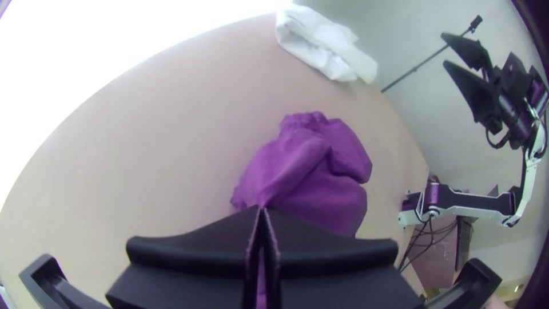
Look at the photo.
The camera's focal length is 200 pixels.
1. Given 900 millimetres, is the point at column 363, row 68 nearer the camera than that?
Yes.
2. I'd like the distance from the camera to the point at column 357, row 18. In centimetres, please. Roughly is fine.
~114 centimetres.
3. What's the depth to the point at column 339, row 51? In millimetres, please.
~433 millimetres.
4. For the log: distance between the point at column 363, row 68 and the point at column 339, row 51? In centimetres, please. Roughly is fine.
~9 centimetres.
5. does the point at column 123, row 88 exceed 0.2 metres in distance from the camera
Yes.
